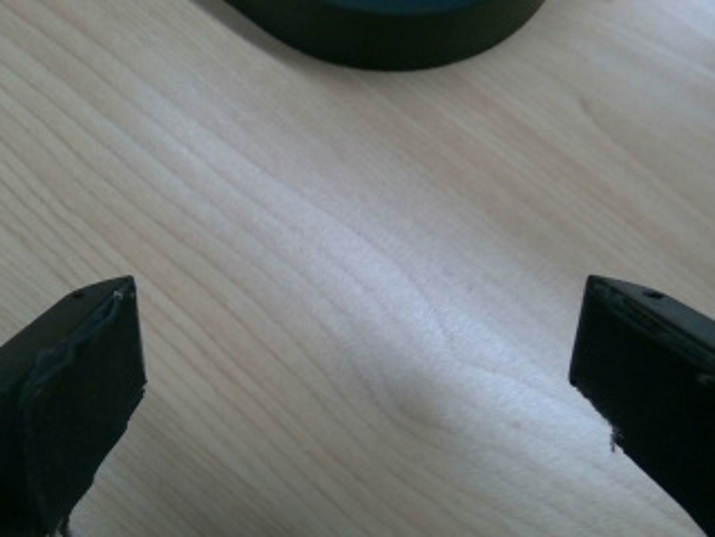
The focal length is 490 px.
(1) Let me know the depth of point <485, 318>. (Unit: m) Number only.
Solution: 0.168
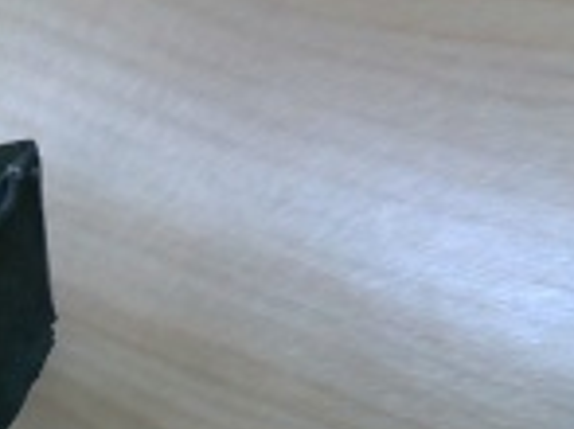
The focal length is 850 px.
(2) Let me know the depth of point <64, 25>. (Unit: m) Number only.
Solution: 0.137
